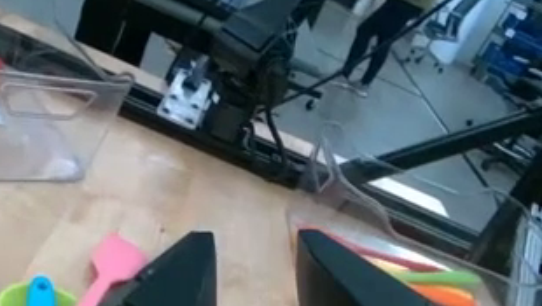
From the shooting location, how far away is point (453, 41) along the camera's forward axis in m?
5.470

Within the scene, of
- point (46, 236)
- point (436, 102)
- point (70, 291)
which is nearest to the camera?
point (70, 291)

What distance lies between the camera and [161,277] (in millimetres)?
83

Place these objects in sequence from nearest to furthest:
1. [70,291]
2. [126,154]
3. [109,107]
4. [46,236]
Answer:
1. [70,291]
2. [46,236]
3. [109,107]
4. [126,154]

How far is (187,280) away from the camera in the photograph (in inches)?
3.23

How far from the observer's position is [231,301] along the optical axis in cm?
45.5

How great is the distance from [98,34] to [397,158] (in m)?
0.592

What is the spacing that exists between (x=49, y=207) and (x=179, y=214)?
0.125 meters

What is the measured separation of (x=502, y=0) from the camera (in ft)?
17.647

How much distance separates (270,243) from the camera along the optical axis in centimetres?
56.1

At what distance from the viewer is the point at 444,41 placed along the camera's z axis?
552.9 centimetres

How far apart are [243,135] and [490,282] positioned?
323 mm

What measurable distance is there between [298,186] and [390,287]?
589mm

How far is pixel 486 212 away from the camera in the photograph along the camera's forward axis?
77.5 cm

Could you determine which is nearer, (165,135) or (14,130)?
(14,130)

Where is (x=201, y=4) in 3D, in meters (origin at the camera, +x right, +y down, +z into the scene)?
(-0.122, -0.259, 0.978)

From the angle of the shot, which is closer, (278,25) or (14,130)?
(14,130)

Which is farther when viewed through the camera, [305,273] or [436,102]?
[436,102]

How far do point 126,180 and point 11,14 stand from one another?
28.4 centimetres

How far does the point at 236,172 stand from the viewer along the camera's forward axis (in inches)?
26.10

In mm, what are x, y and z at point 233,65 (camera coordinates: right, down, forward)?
(-44, -99, 641)

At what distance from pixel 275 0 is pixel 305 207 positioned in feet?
0.767

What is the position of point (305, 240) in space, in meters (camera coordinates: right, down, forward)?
(0.006, 0.016, 0.102)
